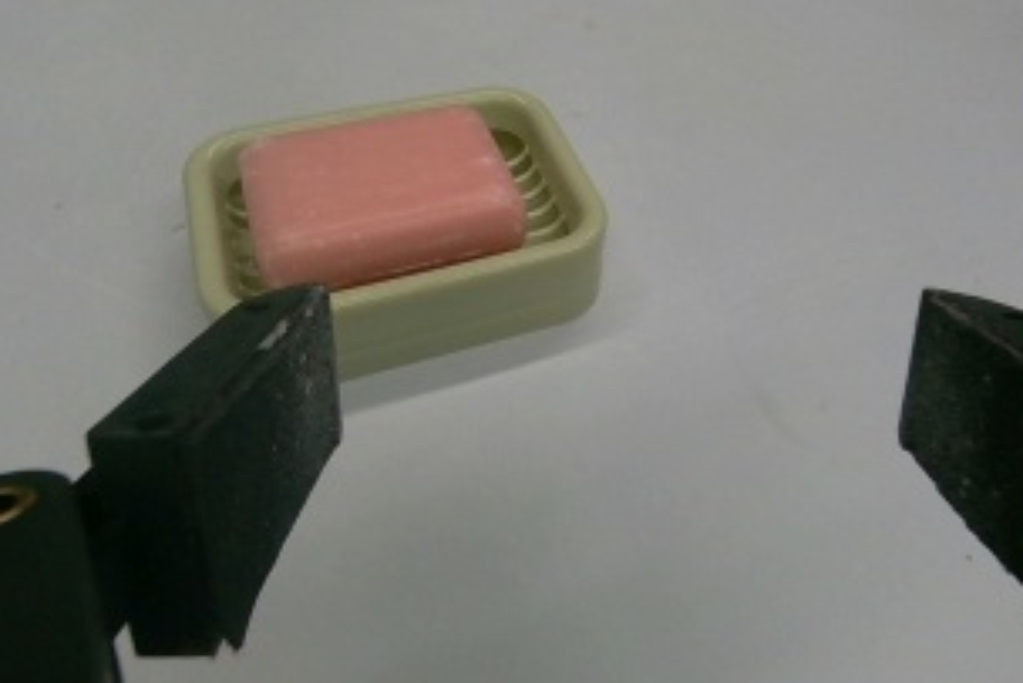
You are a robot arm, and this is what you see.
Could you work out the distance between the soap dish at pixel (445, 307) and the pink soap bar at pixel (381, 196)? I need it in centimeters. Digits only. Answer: 3.7
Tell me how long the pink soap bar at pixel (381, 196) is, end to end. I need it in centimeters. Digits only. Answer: 7.5
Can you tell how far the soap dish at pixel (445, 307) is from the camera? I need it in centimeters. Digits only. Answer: 21.3
